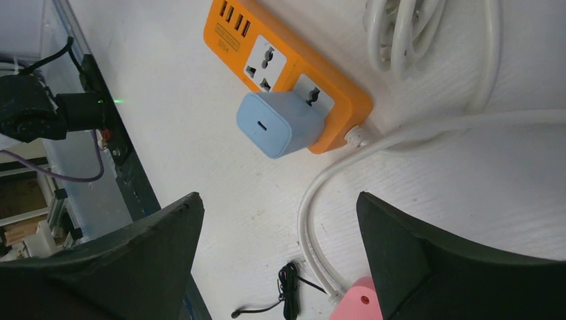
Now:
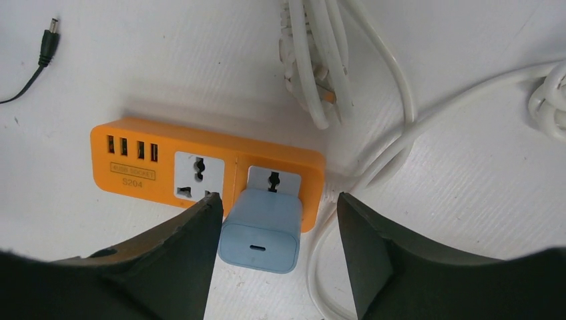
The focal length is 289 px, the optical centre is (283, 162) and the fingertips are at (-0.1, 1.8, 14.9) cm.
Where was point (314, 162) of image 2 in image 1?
[352, 98]
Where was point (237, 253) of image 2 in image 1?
[246, 121]
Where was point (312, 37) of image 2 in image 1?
out of view
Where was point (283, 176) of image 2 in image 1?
[321, 95]
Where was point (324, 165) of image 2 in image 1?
[368, 111]
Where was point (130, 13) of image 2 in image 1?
out of view
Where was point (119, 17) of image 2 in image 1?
out of view
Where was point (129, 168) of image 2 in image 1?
[226, 33]
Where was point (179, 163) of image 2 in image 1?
[257, 45]
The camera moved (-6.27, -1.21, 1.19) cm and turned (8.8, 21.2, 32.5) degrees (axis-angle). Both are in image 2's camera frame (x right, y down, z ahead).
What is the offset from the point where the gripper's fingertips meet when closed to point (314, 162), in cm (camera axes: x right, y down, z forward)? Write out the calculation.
In image 1: (352, 98)
Lens distortion: small
With the camera's turn undone = (352, 98) rotated by (-8.8, -21.2, -32.5) degrees = (217, 145)
Parallax in x = 217 - 314 = -97 px
Pixels from centre = 217 - 283 = -66 px
Depth = (focal length * move right - pixels from centre * move ahead) / parallax = (289 * (-6.27) - (-66) * 1.19) / (-97) = (-1812.03 - (-78.54)) / (-97) = -1733.49 / (-97) = 17.9 cm
Right of the camera = (x - centre x) * depth / focal length = (314 - 283) * 17.9 / 289 = 1.9 cm
Down from the camera = (y - centre y) * depth / focal length = (162 - 162) * 17.9 / 289 = 0.0 cm
From the fingertips = (right, down, depth) - fingertips = (1.9, 0.0, 17.9) - (-0.1, 1.8, 14.9) = (2.0, -1.8, 3.0) cm
Between the fingers? no
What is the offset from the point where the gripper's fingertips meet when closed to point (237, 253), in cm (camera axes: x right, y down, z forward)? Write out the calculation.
In image 1: (246, 121)
Lens distortion: small
With the camera's turn undone = (246, 121) rotated by (-8.8, -21.2, -32.5) degrees = (126, 224)
Parallax in x = 126 - 237 = -111 px
Pixels from centre = 126 - 283 = -157 px
Depth = (focal length * move right - pixels from centre * move ahead) / parallax = (289 * (-6.27) - (-157) * 1.19) / (-111) = (-1812.03 - (-186.83)) / (-111) = -1625.2 / (-111) = 14.6 cm
Right of the camera = (x - centre x) * depth / focal length = (237 - 283) * 14.6 / 289 = -2.3 cm
Down from the camera = (y - centre y) * depth / focal length = (253 - 162) * 14.6 / 289 = 4.6 cm
From the fingertips = (right, down, depth) - fingertips = (-2.3, 4.6, 14.6) - (-0.1, 1.8, 14.9) = (-2.2, 2.8, -0.3) cm
Between the fingers? maybe
